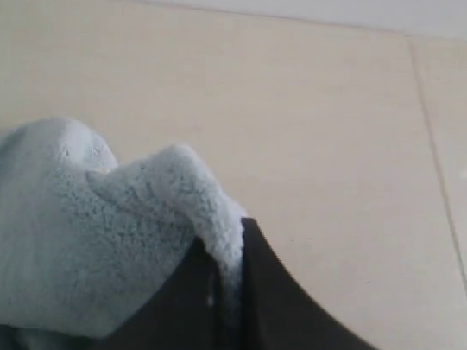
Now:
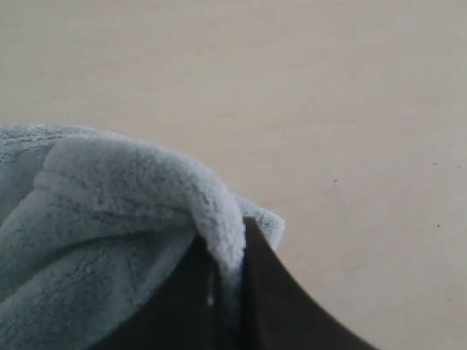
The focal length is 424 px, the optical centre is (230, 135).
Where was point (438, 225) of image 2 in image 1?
[373, 282]
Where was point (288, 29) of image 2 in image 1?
[296, 129]
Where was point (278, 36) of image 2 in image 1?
[289, 133]
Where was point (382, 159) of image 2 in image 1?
[344, 230]
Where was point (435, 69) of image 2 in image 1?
[388, 176]
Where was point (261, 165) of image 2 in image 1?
[265, 219]
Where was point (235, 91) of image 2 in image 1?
[255, 165]
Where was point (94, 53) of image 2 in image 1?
[167, 121]
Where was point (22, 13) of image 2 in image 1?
[123, 84]
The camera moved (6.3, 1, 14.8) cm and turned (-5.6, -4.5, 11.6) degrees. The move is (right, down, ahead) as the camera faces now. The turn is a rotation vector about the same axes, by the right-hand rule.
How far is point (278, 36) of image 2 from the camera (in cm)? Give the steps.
Match in image 1: (289, 133)
Lens distortion: small
Corrected for the turn = (289, 133) rotated by (5.6, 4.5, -11.6) degrees = (318, 76)
Parallax in x = 318 - 278 = 40 px
Pixels from centre = 318 - 230 = 88 px
Depth = (focal length * move right - pixels from centre * move ahead) / parallax = (424 * 6.3 - 88 * 14.8) / 40 = (2671.2 - 1302.4) / 40 = 1368.8 / 40 = 34.2 cm
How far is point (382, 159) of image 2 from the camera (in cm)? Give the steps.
Match in image 1: (344, 230)
Lens distortion: small
Corrected for the turn = (344, 230) rotated by (5.6, 4.5, -11.6) degrees = (391, 161)
Parallax in x = 391 - 382 = 9 px, too small to triangulate
Depth by eye ~ 31.9 cm
